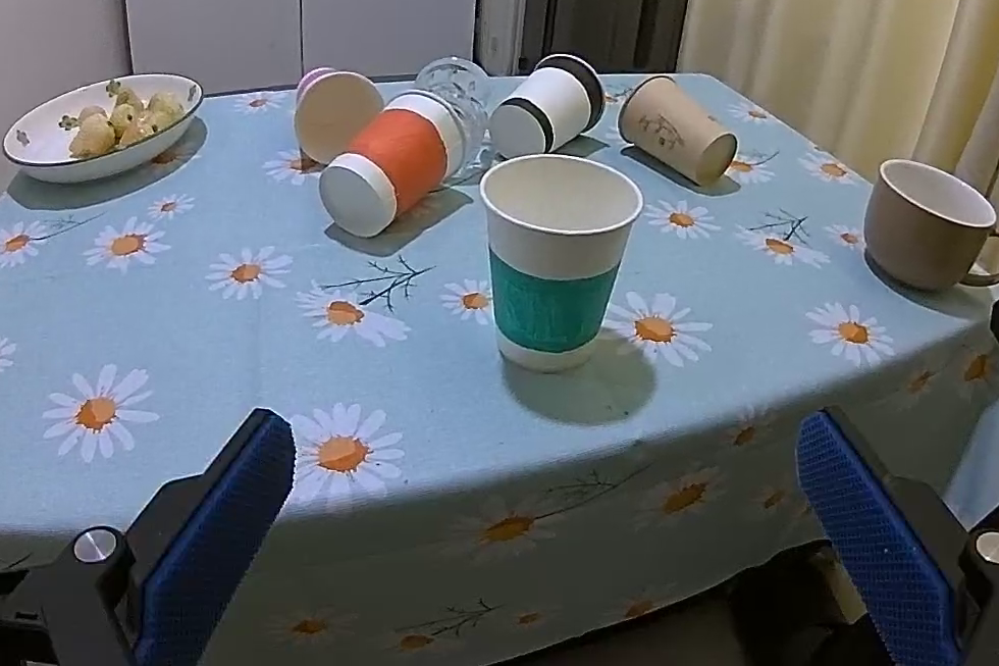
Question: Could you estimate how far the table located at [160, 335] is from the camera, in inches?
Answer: about 11.7 inches

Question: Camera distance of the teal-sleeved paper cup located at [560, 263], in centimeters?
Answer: about 27.2 centimeters

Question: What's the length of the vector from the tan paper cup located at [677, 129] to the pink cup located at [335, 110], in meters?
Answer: about 0.271 meters

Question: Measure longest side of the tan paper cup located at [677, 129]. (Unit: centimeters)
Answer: about 10.4 centimeters

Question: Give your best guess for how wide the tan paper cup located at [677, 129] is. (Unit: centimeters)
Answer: about 6.0 centimeters

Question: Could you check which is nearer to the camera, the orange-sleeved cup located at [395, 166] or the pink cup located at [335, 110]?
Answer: the orange-sleeved cup

